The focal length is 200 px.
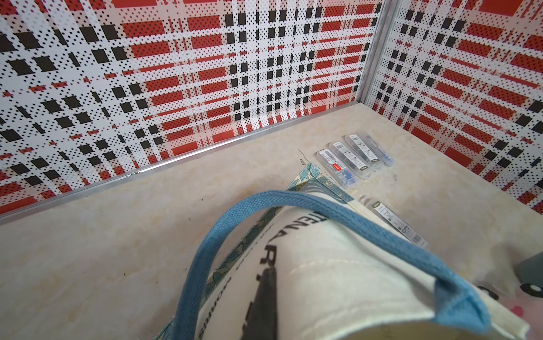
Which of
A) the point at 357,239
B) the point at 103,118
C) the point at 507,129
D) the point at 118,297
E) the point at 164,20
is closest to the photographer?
the point at 357,239

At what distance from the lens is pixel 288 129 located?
647 mm

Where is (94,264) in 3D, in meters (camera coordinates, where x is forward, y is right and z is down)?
(0.367, -0.314, 0.156)

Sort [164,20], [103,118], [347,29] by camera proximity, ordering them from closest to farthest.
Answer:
[164,20]
[103,118]
[347,29]

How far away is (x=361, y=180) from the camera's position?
50.3 centimetres

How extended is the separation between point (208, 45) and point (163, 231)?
0.393 meters

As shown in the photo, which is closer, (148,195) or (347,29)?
(148,195)

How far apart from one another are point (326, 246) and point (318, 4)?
2.045ft

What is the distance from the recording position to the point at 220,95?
0.553 m

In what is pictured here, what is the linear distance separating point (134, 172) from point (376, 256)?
59.8 cm

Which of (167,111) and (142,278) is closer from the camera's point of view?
(142,278)

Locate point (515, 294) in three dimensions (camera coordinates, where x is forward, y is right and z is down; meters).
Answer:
(0.337, 0.411, 0.195)

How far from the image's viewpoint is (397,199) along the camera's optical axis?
46.6 centimetres

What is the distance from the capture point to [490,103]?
507 mm

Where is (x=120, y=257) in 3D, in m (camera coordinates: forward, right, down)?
(0.376, -0.275, 0.148)

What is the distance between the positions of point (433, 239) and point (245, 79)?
0.560m

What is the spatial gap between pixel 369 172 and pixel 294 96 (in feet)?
1.099

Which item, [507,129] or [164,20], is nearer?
[164,20]

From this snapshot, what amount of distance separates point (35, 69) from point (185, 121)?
26.7 centimetres

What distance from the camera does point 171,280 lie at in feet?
1.146

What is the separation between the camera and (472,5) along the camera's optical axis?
47.8 cm

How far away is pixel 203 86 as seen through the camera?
0.517 meters

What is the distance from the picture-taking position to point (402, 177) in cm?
51.4
